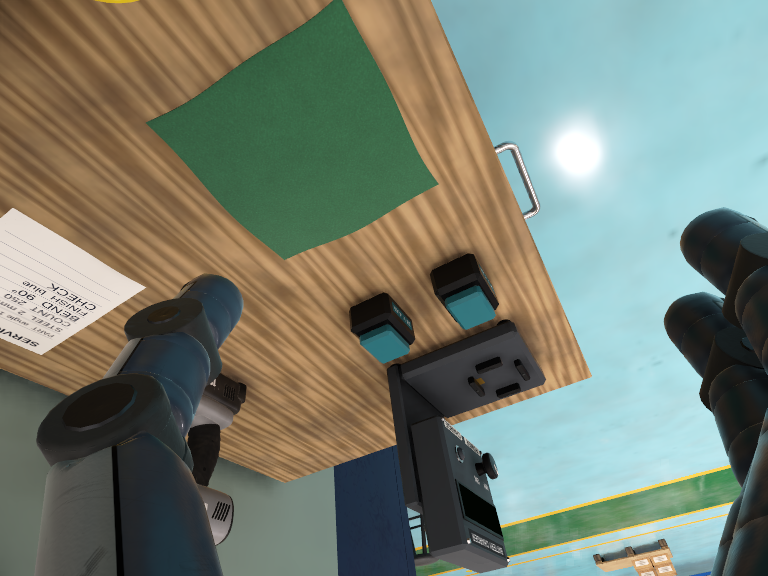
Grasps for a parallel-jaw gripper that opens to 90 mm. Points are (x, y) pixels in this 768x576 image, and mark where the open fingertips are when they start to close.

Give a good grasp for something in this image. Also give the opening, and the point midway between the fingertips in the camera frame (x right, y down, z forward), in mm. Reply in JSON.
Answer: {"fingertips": [[346, 328], [414, 323]], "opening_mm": 90, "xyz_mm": [-4, 50, 600]}

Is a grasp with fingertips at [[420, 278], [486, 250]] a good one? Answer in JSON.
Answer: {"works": false, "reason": "misses"}

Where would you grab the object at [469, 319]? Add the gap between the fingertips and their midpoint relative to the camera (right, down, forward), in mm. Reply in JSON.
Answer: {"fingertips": [[435, 305], [496, 279]], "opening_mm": 82, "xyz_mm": [101, 6, 570]}

